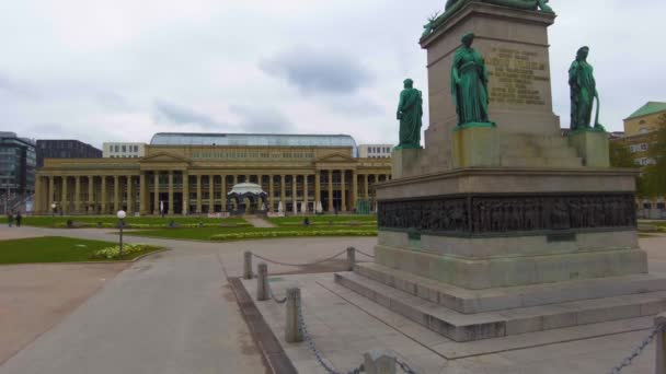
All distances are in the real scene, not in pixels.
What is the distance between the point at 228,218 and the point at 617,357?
7096 centimetres

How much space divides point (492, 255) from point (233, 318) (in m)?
6.80

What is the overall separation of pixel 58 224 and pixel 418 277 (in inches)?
2468

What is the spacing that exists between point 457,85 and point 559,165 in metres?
3.57

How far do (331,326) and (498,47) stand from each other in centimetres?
847

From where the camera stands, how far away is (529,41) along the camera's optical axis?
36.4ft

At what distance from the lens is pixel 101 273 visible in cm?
1883

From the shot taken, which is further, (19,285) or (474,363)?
(19,285)

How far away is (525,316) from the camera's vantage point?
7.74m

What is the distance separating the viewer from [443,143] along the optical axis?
37.2 feet

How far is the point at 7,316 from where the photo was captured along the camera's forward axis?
11.1m

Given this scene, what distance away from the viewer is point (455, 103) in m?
10.4

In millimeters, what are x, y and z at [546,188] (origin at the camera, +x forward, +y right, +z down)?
(9672, 5160, 40)

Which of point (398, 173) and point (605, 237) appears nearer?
point (605, 237)

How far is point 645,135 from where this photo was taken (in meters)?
74.6

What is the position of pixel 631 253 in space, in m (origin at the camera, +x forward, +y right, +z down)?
(10.09, 7.54, 1.68)

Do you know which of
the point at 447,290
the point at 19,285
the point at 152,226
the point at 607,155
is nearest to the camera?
the point at 447,290

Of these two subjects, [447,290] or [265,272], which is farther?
[265,272]

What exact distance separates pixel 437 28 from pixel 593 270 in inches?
311

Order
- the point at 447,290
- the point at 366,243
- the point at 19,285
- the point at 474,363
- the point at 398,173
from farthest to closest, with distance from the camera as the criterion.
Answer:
the point at 366,243
the point at 19,285
the point at 398,173
the point at 447,290
the point at 474,363

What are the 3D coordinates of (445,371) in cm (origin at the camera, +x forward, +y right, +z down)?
(618, 174, 286)

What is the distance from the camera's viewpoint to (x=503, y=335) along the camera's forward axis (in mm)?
7520

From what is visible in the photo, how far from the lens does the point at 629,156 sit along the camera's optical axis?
5491cm
